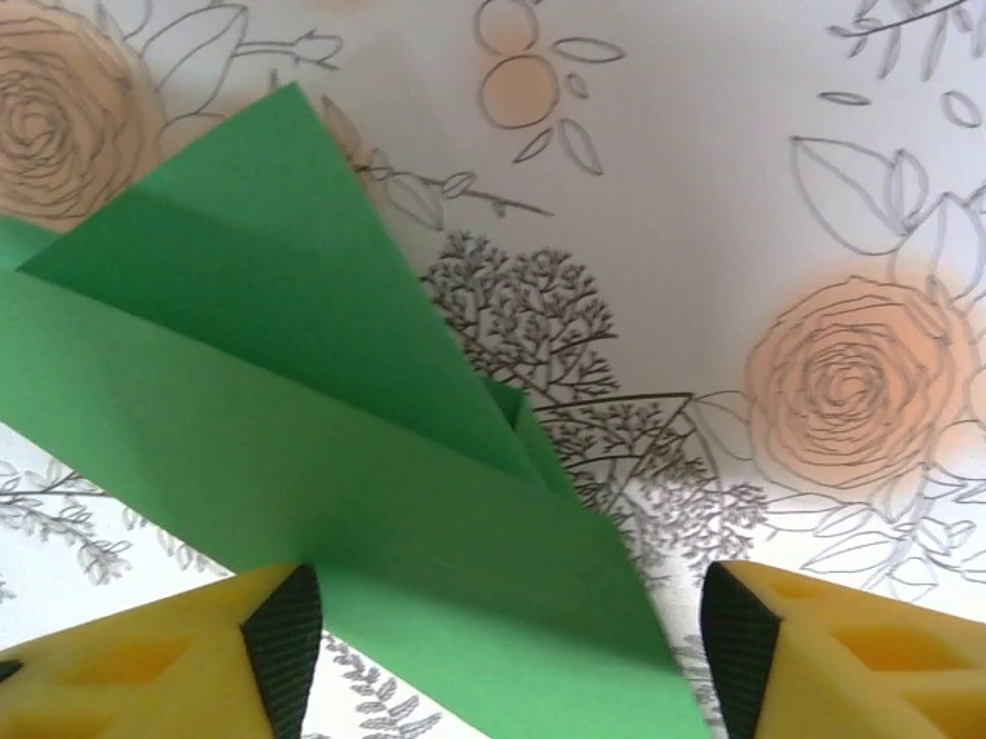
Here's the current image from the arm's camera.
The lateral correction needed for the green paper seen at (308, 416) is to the left.
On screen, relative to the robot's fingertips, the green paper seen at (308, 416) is higher.
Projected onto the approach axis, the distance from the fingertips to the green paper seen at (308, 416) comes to 1.1 cm.
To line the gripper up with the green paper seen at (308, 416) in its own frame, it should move 3.1 cm left and 2.5 cm up.
